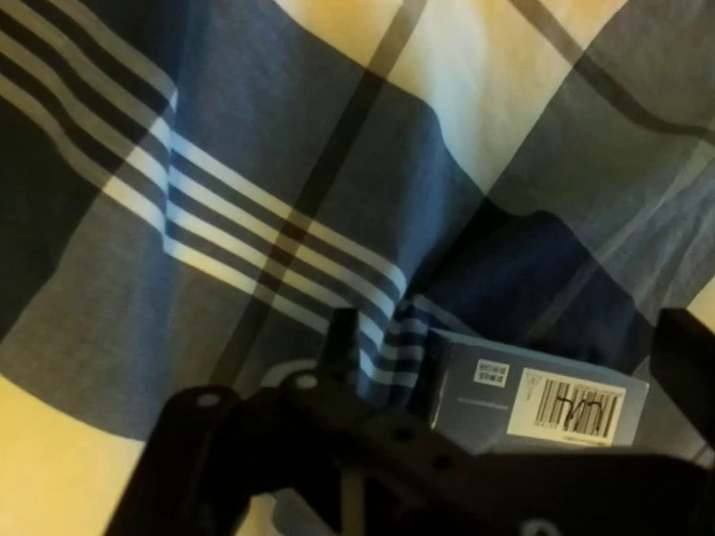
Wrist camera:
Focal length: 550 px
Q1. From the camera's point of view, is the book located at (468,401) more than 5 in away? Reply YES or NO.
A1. YES.

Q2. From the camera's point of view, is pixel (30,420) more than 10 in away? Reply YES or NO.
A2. NO.

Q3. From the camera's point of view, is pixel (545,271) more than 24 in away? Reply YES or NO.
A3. NO.

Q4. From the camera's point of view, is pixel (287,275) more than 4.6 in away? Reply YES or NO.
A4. YES.

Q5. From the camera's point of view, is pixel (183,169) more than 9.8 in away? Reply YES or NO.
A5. NO.

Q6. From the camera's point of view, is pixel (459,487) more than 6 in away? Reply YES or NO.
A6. NO.

